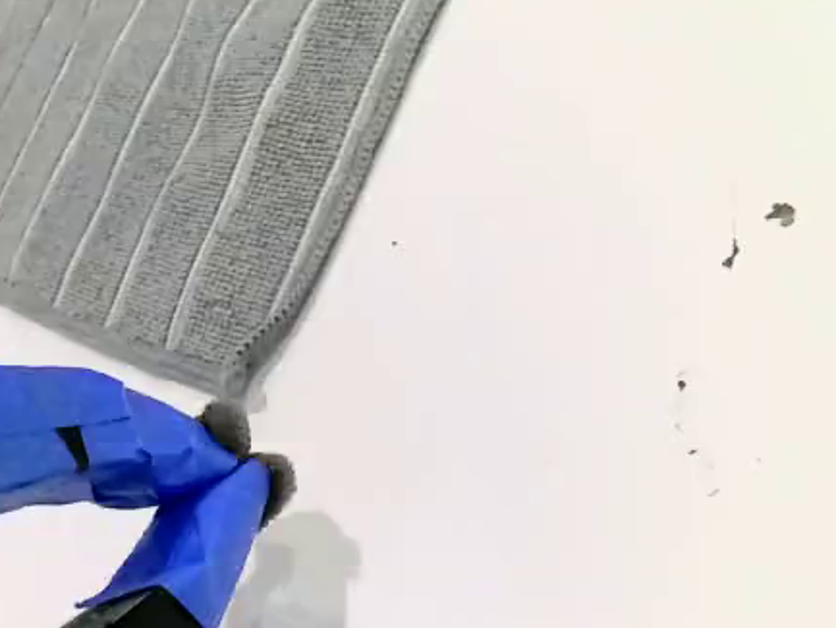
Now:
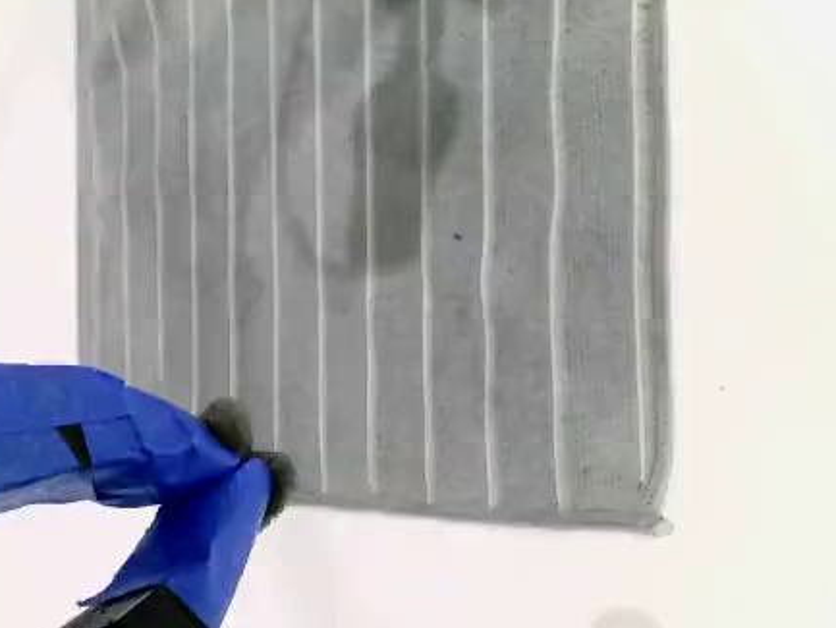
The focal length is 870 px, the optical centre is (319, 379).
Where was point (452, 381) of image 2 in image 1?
[141, 170]
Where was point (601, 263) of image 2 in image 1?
[345, 67]
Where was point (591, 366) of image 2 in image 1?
[276, 183]
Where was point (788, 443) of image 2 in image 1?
[426, 329]
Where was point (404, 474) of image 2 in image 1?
[47, 266]
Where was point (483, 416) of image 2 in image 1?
[148, 217]
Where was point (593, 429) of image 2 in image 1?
[242, 259]
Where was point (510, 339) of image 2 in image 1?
[216, 133]
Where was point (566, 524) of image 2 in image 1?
[165, 368]
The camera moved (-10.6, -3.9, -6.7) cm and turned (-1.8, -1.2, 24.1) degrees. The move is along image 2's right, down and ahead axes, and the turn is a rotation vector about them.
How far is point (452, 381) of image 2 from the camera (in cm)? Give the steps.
In image 1: (141, 170)
Lens distortion: small
Corrected for the turn = (141, 170) rotated by (1.8, 1.2, -24.1) degrees = (83, 230)
Shift in x = 83 - 452 = -369 px
Pixels from centre = 83 - 319 = -236 px
Depth = (focal length · move right - pixels from centre · move ahead) / shift = (870 · (-10.6) - (-236) · (-6.7)) / (-369) = (-9222 - 1581.2) / (-369) = -10803.2 / (-369) = 29.3 cm
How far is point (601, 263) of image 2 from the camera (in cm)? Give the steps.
In image 1: (345, 67)
Lens distortion: small
Corrected for the turn = (345, 67) rotated by (1.8, 1.2, -24.1) degrees = (226, 50)
Shift in x = 226 - 601 = -375 px
Pixels from centre = 226 - 319 = -93 px
Depth = (focal length · move right - pixels from centre · move ahead) / shift = (870 · (-10.6) - (-93) · (-6.7)) / (-375) = (-9222 - 623.1) / (-375) = -9845.1 / (-375) = 26.3 cm
